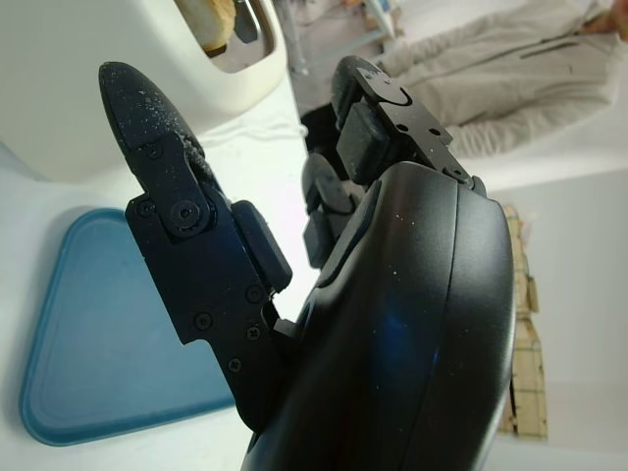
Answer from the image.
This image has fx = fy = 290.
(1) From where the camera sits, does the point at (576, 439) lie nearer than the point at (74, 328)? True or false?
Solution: false
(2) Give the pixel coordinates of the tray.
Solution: (107, 343)
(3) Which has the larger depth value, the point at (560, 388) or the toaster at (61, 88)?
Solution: the point at (560, 388)
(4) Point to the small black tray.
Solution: This photo doesn't show any small black tray.
